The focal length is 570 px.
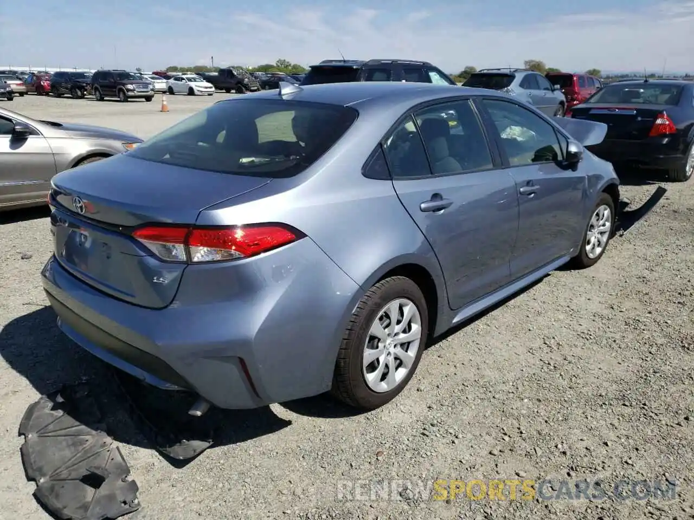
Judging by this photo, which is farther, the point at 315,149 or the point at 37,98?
the point at 37,98

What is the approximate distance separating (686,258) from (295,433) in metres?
4.43

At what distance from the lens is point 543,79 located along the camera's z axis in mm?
14930

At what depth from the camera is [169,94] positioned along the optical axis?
39312 mm

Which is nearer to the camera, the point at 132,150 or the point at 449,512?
the point at 449,512

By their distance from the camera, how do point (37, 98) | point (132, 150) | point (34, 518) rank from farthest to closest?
point (37, 98), point (132, 150), point (34, 518)

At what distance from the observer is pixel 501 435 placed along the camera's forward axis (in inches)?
113

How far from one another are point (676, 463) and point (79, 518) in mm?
2618

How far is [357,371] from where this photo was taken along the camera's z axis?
9.19 feet

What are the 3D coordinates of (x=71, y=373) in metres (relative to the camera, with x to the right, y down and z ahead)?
(-1.60, 0.66, 3.33)

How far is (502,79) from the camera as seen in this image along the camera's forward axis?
13.5m

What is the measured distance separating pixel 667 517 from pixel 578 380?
3.48 ft

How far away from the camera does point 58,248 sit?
2.97 metres

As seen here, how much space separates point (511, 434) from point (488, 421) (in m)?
0.15

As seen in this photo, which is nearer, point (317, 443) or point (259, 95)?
point (317, 443)

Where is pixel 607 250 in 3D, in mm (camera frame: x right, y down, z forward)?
(2580, -94, 5688)

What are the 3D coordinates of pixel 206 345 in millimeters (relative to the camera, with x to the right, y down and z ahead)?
(-576, 352, 2352)

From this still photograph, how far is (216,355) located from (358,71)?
10088mm

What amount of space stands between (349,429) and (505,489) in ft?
2.65

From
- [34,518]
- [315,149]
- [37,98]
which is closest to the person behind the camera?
[34,518]

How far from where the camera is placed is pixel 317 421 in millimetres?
2998

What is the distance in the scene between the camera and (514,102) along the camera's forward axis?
4.08 metres

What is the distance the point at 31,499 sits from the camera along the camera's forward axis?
94.4 inches
